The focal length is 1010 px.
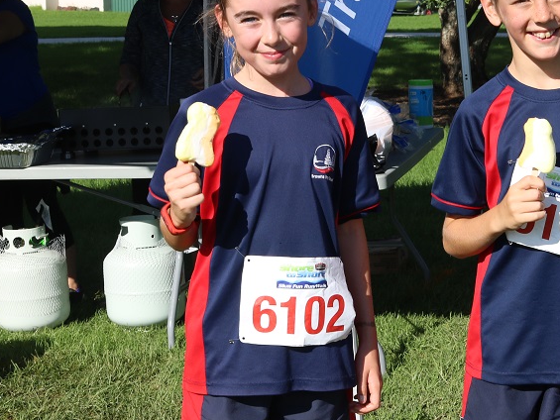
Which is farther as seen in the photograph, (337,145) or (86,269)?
(86,269)

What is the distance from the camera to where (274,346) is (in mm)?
2189

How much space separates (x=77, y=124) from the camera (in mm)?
4882

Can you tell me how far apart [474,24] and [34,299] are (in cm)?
852

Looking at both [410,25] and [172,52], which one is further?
[410,25]

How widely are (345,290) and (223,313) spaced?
0.27m

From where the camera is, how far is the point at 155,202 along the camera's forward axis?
2.26 m

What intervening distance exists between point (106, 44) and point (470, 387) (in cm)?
2082

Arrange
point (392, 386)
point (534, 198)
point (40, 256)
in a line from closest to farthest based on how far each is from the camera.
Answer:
point (534, 198) → point (392, 386) → point (40, 256)

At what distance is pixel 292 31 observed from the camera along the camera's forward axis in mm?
2165

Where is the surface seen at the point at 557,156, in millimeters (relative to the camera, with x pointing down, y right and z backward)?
(-120, 619, -2202)

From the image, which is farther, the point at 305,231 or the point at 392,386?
the point at 392,386

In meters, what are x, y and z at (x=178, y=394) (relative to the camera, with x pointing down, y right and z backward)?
(0.77, -0.42, -4.28)

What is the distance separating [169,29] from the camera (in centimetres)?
576

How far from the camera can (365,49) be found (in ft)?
12.0

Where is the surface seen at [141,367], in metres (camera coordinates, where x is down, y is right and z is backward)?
(0.71, -0.62, -4.63)

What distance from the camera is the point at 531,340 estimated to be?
2.25m

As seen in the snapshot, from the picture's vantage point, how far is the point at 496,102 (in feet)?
7.40

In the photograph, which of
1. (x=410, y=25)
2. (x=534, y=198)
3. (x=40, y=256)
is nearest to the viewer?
(x=534, y=198)

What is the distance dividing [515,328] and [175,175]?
2.80 ft

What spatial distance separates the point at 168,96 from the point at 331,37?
2469 mm

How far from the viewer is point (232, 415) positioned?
221 cm

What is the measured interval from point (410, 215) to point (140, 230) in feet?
8.66
